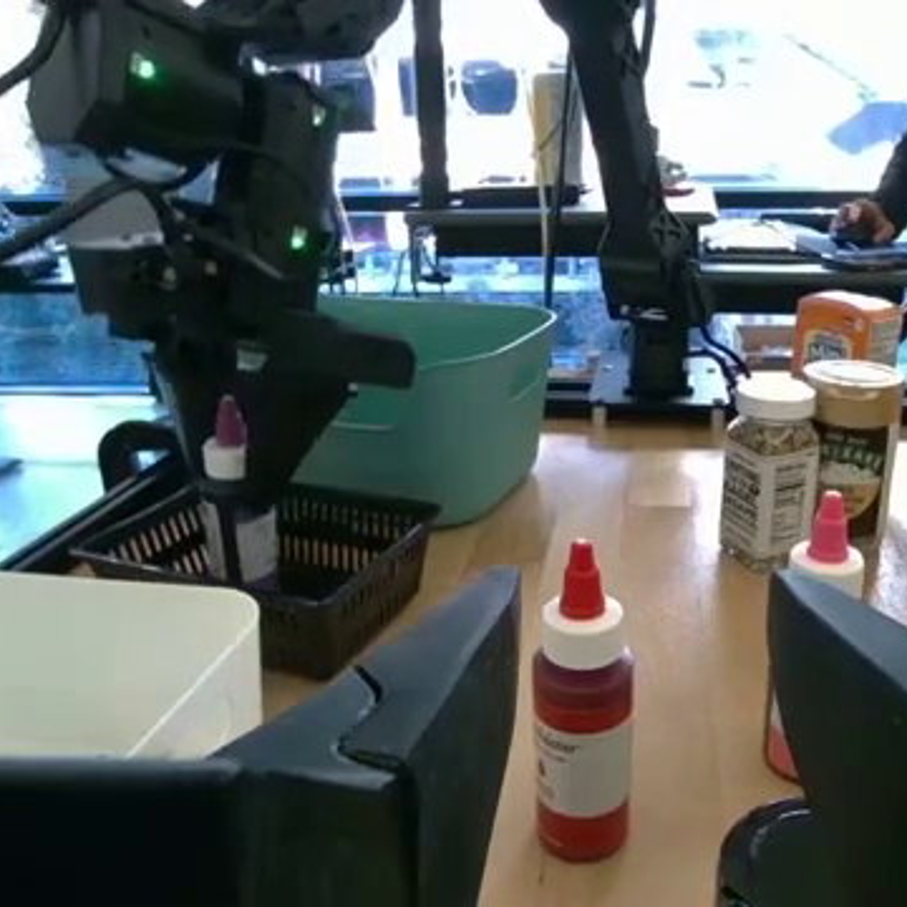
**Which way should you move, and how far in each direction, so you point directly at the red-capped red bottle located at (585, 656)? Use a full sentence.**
To point right at the red-capped red bottle located at (585, 656), I need to shift 0.5 cm left and 9.4 cm down.

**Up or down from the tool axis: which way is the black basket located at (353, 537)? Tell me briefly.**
It's down in the gripper's frame.

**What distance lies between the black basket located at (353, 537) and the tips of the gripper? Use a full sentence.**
The black basket located at (353, 537) sits 38.8 cm from the gripper's fingertips.

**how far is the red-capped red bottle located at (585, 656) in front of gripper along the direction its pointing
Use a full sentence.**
Depth-wise, along the approach, the red-capped red bottle located at (585, 656) lies in front of the fingers by 13.0 cm.

